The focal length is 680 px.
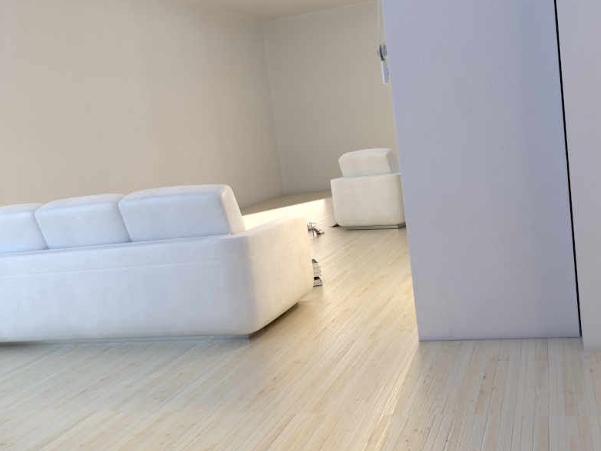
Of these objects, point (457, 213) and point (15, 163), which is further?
point (15, 163)

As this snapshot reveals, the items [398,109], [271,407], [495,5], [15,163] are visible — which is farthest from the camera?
[15,163]

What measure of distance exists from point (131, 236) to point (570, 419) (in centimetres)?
252

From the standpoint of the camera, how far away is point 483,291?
10.2 feet

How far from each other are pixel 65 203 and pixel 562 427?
2.92 meters

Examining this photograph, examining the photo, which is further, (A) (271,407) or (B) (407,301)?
(B) (407,301)

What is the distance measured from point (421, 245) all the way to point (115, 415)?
5.02ft

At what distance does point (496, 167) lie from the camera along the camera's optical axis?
3005 millimetres

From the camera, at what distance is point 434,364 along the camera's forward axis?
2.90 metres

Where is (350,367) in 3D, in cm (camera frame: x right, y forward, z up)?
(22, 300, -62)

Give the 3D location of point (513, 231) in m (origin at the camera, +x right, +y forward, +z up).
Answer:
(0.94, 3.02, -0.03)

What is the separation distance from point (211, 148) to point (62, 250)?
7740mm

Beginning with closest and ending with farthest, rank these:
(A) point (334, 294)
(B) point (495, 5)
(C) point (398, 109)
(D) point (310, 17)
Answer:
(B) point (495, 5) < (C) point (398, 109) < (A) point (334, 294) < (D) point (310, 17)

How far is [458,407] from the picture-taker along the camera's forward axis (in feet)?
7.93

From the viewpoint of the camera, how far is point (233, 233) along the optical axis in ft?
12.0

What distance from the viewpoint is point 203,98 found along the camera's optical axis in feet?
37.4

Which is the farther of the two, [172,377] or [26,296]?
[26,296]

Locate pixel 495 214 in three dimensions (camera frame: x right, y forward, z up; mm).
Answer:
(870, 3037, 48)

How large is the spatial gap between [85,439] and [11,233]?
1.90 m

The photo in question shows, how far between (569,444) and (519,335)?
1071 mm

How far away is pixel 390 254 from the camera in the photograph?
5.68 m

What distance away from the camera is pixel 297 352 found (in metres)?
3.31

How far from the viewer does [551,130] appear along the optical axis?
9.54ft
